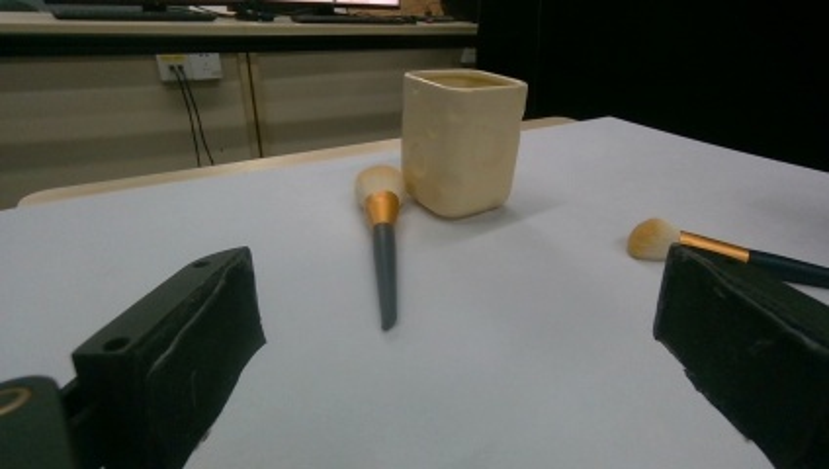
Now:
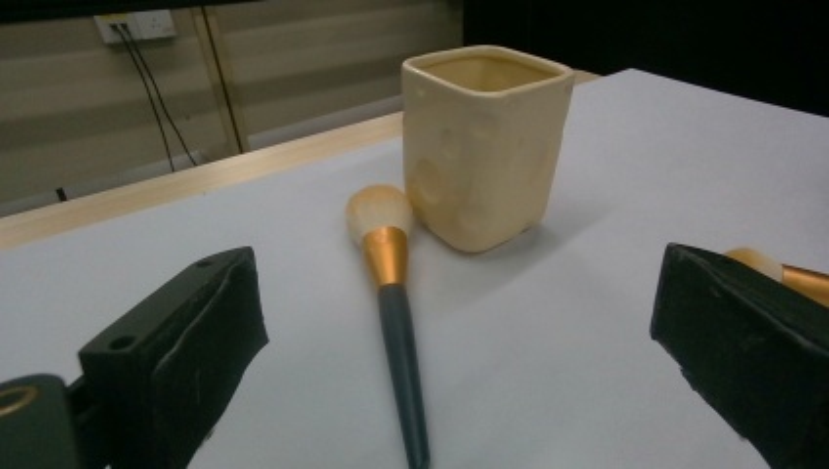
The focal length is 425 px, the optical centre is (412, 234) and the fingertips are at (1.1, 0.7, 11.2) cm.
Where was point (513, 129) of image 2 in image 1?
[479, 117]
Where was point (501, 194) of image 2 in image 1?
[470, 168]
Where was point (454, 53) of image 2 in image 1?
[445, 73]
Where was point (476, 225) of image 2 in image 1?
[451, 191]
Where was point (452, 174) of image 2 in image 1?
[434, 151]
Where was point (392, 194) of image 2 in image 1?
[391, 171]
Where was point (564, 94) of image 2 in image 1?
[518, 98]
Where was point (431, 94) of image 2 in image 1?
[422, 92]
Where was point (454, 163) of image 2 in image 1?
[436, 141]
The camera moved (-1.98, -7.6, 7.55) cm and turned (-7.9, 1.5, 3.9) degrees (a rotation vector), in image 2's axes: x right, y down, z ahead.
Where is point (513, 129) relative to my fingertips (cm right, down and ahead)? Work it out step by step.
Match in image 1: (479, 117)
Lens distortion: small
With the camera's turn undone = (479, 117) rotated by (7.9, -1.5, -3.9) degrees = (460, 47)
Shift in y = 47 − 129 = -82 px
Pixels from centre = 47 − 234 = -187 px
Depth = (focal length × move down − pixels from centre × move ahead) / shift = (425 × (-7.6) − (-187) × 7.55) / (-82) = (-3230 − (-1411.85)) / (-82) = -1818.15 / (-82) = 22.2 cm
Right of the camera = (x − centre x) × depth / focal length = (513 − 412) × 22.2 / 425 = 5.3 cm
Down from the camera = (y − centre y) × depth / focal length = (129 − 234) × 22.2 / 425 = -5.5 cm
From the fingertips = (right, down, depth) − fingertips = (5.3, -5.5, 22.2) − (1.1, 0.7, 11.2) = (4.2, -6.2, 11.0) cm
If I closed now, would that point be between the fingertips? no
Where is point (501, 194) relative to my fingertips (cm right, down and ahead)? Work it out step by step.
Match in image 1: (470, 168)
Lens distortion: small
With the camera's turn undone = (470, 168) rotated by (7.9, -1.5, -3.9) degrees = (454, 103)
Shift in y = 103 − 194 = -91 px
Pixels from centre = 103 − 234 = -131 px
Depth = (focal length × move down − pixels from centre × move ahead) / shift = (425 × (-7.6) − (-131) × 7.55) / (-91) = (-3230 − (-989.05)) / (-91) = -2240.95 / (-91) = 24.6 cm
Right of the camera = (x − centre x) × depth / focal length = (501 − 412) × 24.6 / 425 = 5.2 cm
Down from the camera = (y − centre y) × depth / focal length = (194 − 234) × 24.6 / 425 = -2.3 cm
From the fingertips = (right, down, depth) − fingertips = (5.2, -2.3, 24.6) − (1.1, 0.7, 11.2) = (4.1, -3.0, 13.4) cm
If I closed now, would that point be between the fingertips? no
